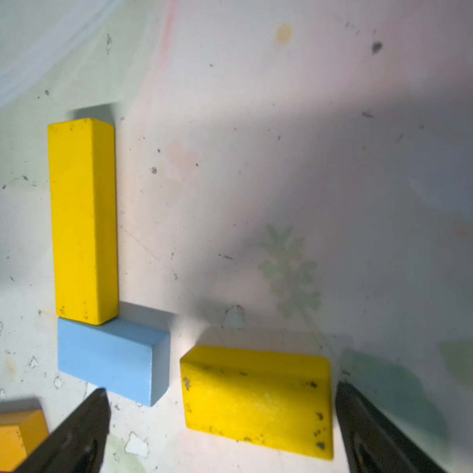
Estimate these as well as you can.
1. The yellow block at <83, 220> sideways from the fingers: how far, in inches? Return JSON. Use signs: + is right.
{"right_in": -2.5}
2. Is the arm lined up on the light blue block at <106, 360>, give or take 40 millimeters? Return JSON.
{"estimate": false}
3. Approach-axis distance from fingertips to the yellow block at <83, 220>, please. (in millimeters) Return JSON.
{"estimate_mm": 54}
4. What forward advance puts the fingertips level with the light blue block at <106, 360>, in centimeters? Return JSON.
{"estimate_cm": 2.9}
